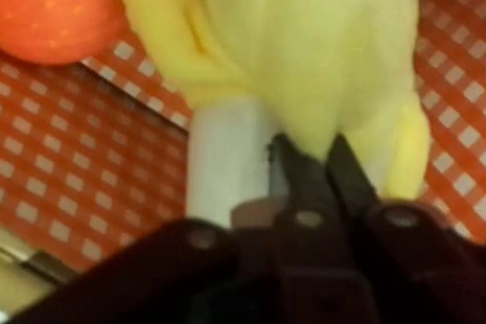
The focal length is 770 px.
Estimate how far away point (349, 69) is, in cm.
16.7
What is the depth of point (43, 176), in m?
0.225
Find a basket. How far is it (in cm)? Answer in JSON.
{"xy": [33, 149], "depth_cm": 23.0}
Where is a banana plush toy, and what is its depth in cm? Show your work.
Location: (294, 35)
Edge pixels: (138, 35), (417, 13)
Span in the image = √((417 - 138)² + (35 - 13)²) = 280 px
True span ≈ 6.6 cm
Depth = focal length × true span / span in the image = 770 × 6.6 / 280 = 18.1 cm
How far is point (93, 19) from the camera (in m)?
0.232
